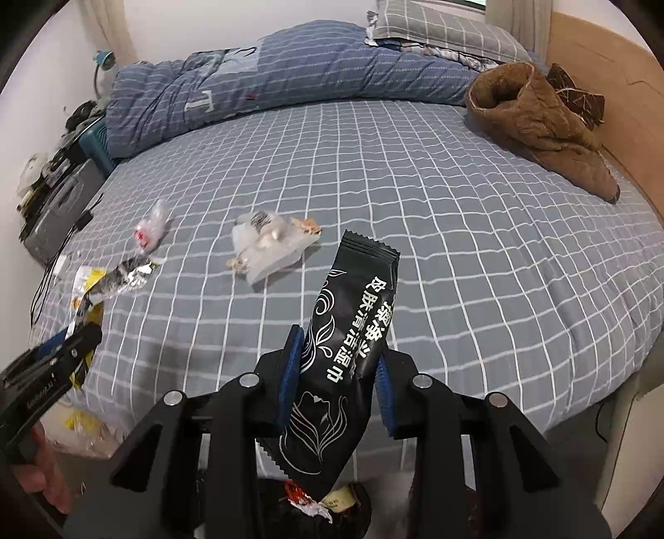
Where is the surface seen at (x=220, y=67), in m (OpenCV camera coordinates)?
(-0.429, -0.739, 0.638)

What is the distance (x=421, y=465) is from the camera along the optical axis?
44mm

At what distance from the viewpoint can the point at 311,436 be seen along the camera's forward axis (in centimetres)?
8.0

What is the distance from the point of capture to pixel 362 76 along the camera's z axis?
64.5 cm

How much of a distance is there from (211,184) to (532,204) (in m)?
0.66

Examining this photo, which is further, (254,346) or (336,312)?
(254,346)

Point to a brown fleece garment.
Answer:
(535,120)

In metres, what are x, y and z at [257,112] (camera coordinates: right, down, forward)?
(-0.291, -0.565, 0.759)

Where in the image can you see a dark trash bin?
[323, 510]

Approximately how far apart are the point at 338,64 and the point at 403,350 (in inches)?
32.46

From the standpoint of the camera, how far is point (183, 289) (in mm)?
325

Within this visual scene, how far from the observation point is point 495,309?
268 millimetres

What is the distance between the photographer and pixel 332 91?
0.69 m

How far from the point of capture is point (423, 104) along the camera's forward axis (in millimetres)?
697

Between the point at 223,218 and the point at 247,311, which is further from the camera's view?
the point at 223,218

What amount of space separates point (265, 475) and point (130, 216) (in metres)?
0.63

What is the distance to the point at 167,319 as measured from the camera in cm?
29.6

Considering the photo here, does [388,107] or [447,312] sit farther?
[388,107]

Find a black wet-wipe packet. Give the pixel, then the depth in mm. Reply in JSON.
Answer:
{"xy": [344, 357], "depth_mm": 96}

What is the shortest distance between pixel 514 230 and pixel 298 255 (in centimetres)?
33.5
